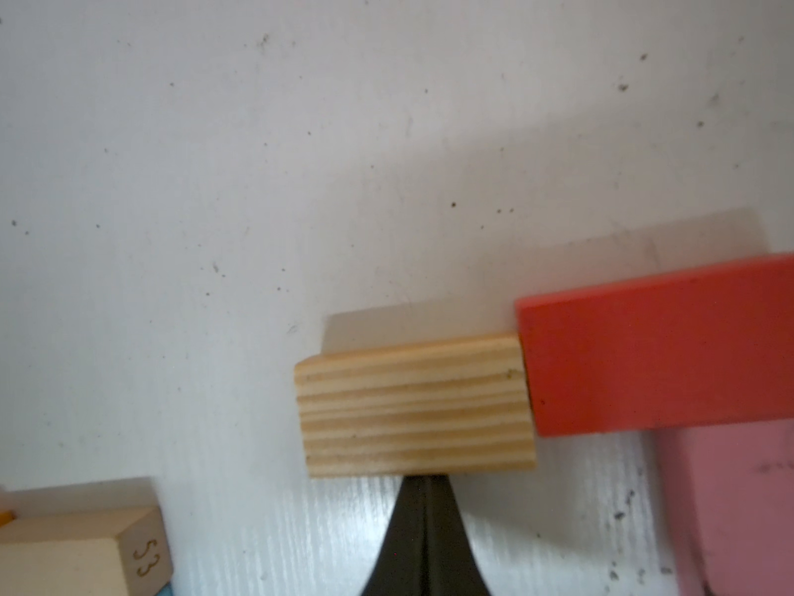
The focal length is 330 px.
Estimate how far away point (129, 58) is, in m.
0.12
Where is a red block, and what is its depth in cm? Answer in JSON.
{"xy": [684, 345], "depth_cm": 7.8}
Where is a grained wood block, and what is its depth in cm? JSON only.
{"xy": [416, 407], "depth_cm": 8.8}
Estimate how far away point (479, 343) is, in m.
0.09
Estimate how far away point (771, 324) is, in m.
0.07
